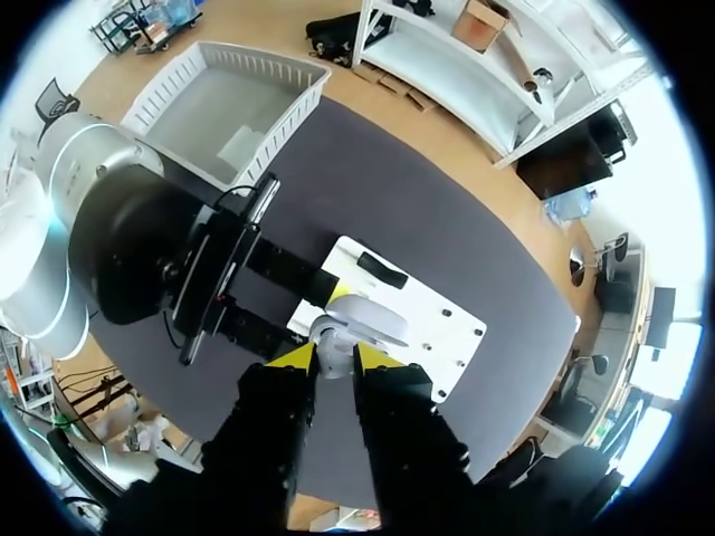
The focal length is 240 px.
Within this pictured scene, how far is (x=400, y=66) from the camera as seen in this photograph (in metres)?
1.033

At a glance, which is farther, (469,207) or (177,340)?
(469,207)

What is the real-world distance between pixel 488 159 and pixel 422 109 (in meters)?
0.530

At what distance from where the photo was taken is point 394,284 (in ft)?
0.992

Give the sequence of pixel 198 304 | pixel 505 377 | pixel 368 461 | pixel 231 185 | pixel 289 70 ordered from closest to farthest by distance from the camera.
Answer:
1. pixel 198 304
2. pixel 231 185
3. pixel 289 70
4. pixel 368 461
5. pixel 505 377

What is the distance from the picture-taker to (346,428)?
0.314m

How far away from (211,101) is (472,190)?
1326 millimetres

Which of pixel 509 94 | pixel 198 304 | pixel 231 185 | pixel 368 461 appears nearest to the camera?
pixel 198 304

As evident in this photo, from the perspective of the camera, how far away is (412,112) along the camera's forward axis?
1.182m

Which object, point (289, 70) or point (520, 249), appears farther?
point (520, 249)

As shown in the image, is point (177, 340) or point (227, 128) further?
point (227, 128)

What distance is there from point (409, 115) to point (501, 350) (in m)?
1.327

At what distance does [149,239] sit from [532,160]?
1821mm

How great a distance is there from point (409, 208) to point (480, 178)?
1.206 m

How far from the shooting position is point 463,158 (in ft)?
3.927

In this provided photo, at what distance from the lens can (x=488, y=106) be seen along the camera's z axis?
1.080 m

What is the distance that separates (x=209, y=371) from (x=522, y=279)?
58.0 centimetres

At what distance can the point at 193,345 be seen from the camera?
0.119m

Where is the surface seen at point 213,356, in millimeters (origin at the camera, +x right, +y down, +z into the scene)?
(-198, 147, 301)

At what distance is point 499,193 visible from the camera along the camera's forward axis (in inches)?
47.70

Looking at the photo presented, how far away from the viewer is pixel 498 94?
3.628ft

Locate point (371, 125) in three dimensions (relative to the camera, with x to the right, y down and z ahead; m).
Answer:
(0.047, -0.227, 0.349)

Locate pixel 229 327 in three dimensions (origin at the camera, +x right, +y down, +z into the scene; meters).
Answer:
(-0.067, 0.039, 0.123)
